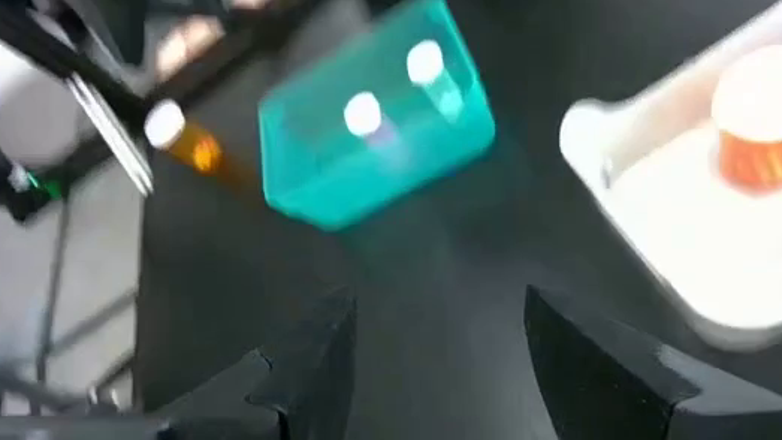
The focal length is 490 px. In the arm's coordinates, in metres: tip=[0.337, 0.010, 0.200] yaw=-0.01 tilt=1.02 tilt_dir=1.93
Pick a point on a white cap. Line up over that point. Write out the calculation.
White cap: pixel (767, 118)
Spot straight below the gripper: (613, 438)
Error right in the picture ≈ 0.107 m
Error up in the picture ≈ 0.121 m
Picture right, in the arm's axes = (cos(yaw), sin(yaw)) = (cos(-0.01), sin(-0.01)) = (1.000, -0.010)
Picture up, in the arm's axes = (-sin(yaw), cos(yaw)) = (0.010, 1.000)
Move = error right × picture right + error up × picture up = 0.107 × (1.000, -0.010) + 0.121 × (0.010, 1.000) = (0.108, 0.120) m
Target = tip + move = (0.337, 0.010) + (0.108, 0.120) = (0.445, 0.130) m
Distance to move = √(0.108² + 0.120²) = 0.161 m
Lined up before the move (within 0.02 m)? 0.161 ≥ 0.02, so no
